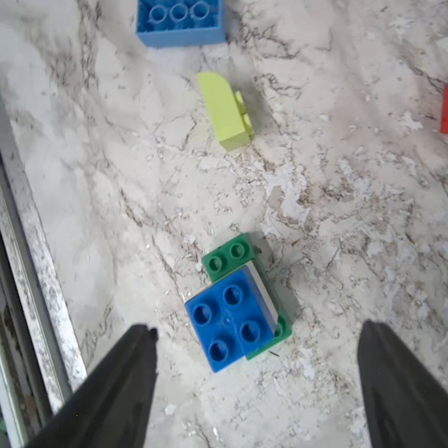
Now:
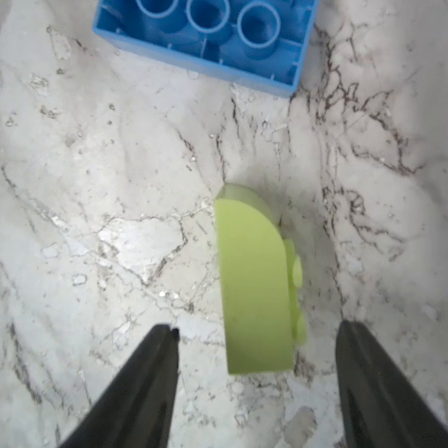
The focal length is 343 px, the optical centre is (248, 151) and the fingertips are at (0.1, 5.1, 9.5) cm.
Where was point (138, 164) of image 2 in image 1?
[166, 96]
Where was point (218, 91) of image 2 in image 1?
[195, 52]
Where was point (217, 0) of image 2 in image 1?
[182, 8]
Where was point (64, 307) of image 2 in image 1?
[145, 174]
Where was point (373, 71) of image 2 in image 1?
[262, 20]
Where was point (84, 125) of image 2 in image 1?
[138, 87]
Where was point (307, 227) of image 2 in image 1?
[250, 95]
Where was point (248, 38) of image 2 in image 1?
[197, 16]
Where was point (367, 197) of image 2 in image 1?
[276, 74]
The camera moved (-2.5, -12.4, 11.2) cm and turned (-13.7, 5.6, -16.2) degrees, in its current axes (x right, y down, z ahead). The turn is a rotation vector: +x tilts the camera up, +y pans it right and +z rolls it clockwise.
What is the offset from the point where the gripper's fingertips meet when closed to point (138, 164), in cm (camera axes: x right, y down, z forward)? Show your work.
Match in image 1: (166, 96)
Lens distortion: small
Without the rotation = (166, 96) rotated by (13.7, -5.6, 16.2) degrees = (155, -24)
Parallax in y = -24 - 164 = -188 px
Pixels from centre = -24 - 151 = -175 px
Depth = (focal length * move down - pixels from centre * move ahead) / parallax = (343 * (-12.4) - (-175) * 11.2) / (-188) = (-4253.2 - (-1960)) / (-188) = -2293.2 / (-188) = 12.2 cm
Right of the camera = (x - centre x) * depth / focal length = (138 - 248) * 12.2 / 343 = -3.9 cm
Down from the camera = (y - centre y) * depth / focal length = (164 - 151) * 12.2 / 343 = 0.5 cm
Offset = (right, down, depth) - fingertips = (-3.9, 0.5, 12.2) - (0.1, 5.1, 9.5) = (-4.0, -4.6, 2.7) cm
Between the fingers? no
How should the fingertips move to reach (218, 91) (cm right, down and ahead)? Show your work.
Match in image 1: (195, 52)
Lens distortion: small
Without the rotation = (195, 52) rotated by (13.7, -5.6, 16.2) degrees = (199, -65)
Parallax in y = -65 - 91 = -156 px
Pixels from centre = -65 - 151 = -216 px
Depth = (focal length * move down - pixels from centre * move ahead) / parallax = (343 * (-12.4) - (-216) * 11.2) / (-156) = (-4253.2 - (-2419.2)) / (-156) = -1834 / (-156) = 11.8 cm
Right of the camera = (x - centre x) * depth / focal length = (218 - 248) * 11.8 / 343 = -1.0 cm
Down from the camera = (y - centre y) * depth / focal length = (91 - 151) * 11.8 / 343 = -2.1 cm
Offset = (right, down, depth) - fingertips = (-1.0, -2.1, 11.8) - (0.1, 5.1, 9.5) = (-1.1, -7.2, 2.3) cm
Between the fingers? no
